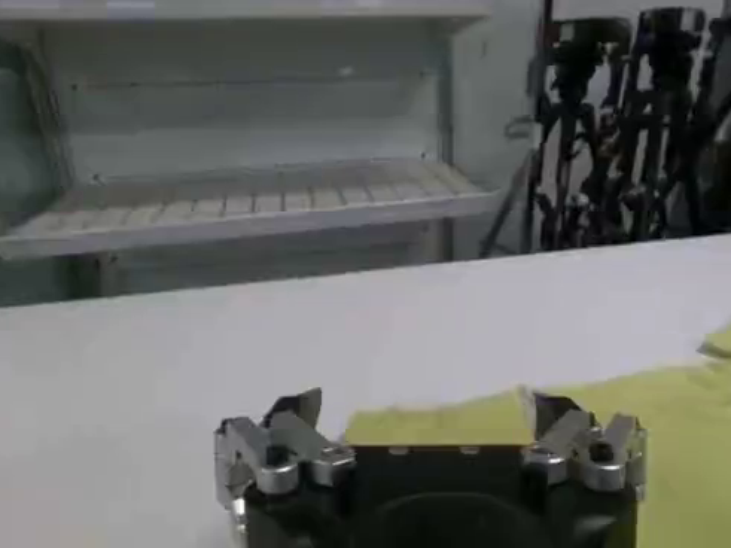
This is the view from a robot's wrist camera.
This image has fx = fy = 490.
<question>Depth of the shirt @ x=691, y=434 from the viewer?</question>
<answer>About 27.0 centimeters.</answer>
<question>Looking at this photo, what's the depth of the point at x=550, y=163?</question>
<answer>117.0 centimeters from the camera.</answer>
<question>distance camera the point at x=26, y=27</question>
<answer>102.1 centimeters, roughly.</answer>
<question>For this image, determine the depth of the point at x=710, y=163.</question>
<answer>136.1 centimeters from the camera.</answer>
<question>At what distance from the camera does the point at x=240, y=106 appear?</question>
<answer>117.6 centimeters or so.</answer>
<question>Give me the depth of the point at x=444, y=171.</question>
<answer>117.5 centimeters from the camera.</answer>
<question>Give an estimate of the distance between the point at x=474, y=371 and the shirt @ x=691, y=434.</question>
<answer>Estimated: 13.5 centimeters.</answer>
